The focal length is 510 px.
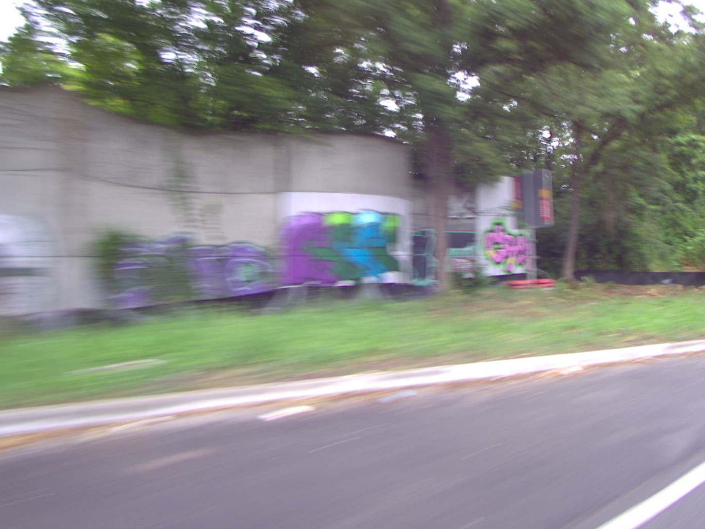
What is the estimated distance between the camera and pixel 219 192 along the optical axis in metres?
12.6

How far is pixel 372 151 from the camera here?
12795 millimetres

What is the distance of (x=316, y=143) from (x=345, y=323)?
5.58m

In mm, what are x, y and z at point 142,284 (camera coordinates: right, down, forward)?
(-4710, 429, 11728)

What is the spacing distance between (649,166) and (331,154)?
37.9 ft

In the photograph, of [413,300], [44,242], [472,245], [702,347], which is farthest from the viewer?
[472,245]

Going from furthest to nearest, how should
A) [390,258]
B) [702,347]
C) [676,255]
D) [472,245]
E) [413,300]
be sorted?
[676,255]
[472,245]
[390,258]
[413,300]
[702,347]

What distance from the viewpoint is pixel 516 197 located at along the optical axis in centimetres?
1513

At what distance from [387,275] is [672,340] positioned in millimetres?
6970

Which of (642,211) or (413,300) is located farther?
(642,211)

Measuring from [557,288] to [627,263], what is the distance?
816cm

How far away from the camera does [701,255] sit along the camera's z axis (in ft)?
69.8

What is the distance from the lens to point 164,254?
476 inches

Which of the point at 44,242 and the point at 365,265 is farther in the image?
the point at 365,265

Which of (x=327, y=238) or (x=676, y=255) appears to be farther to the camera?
(x=676, y=255)

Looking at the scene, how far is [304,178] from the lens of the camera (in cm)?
1235

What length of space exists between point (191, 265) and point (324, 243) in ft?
10.5

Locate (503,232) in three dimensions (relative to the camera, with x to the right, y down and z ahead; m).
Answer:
(5.93, -1.20, 19.53)

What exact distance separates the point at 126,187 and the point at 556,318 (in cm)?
950

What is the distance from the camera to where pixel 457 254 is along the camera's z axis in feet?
64.5

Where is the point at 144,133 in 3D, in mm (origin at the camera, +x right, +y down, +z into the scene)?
(-4722, -2882, 11728)

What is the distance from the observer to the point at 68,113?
9.36 metres

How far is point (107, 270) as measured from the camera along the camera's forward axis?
35.7 feet
